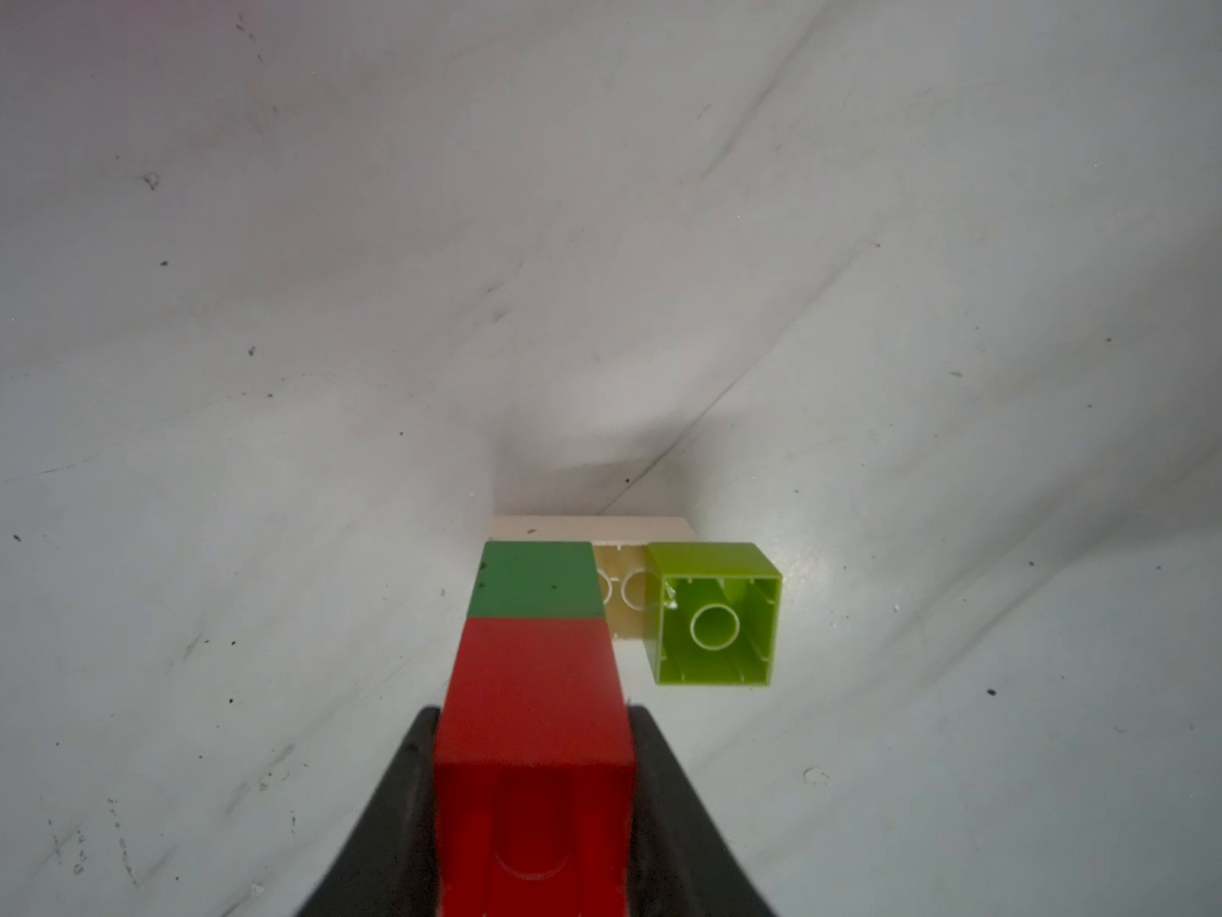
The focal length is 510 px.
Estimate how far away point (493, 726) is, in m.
0.080
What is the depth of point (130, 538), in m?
0.176
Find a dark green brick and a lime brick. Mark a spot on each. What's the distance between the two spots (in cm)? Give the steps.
Dark green brick: pixel (537, 579), depth: about 12.1 cm
Lime brick: pixel (714, 612), depth: about 13.6 cm
Offset across the image: about 4.8 cm
Depth offset = 13.6 - 12.1 = 1.5 cm
Distance = sqrt(offset across the image^2 + depth offset^2) = sqrt(4.8^2 + 1.5^2) = 5.0 cm
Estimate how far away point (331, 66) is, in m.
0.141
